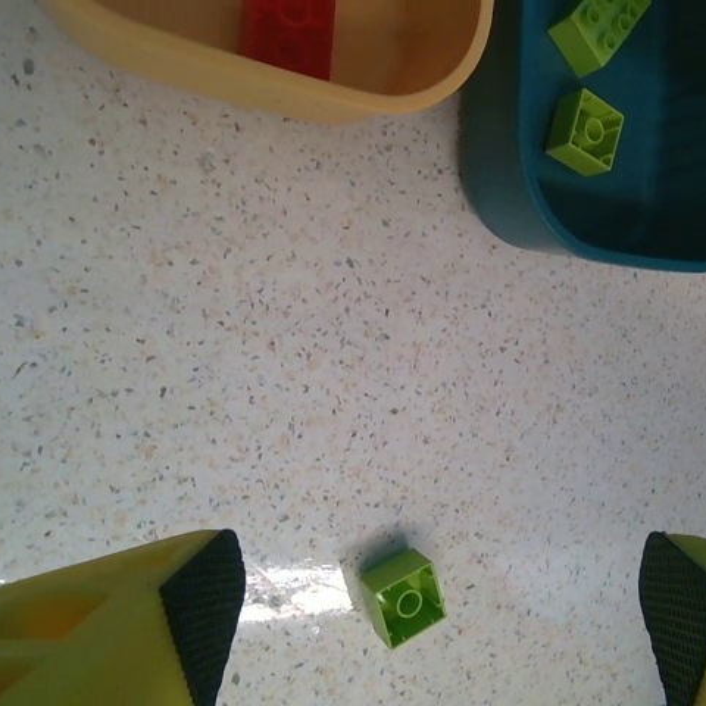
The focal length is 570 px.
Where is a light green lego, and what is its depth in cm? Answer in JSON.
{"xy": [586, 124], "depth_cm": 29.7}
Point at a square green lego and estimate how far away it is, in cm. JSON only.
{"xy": [399, 589], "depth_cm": 26.6}
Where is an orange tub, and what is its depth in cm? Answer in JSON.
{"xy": [402, 52], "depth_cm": 25.6}
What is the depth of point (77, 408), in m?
0.21
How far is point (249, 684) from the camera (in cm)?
25.4
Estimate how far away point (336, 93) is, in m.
0.19
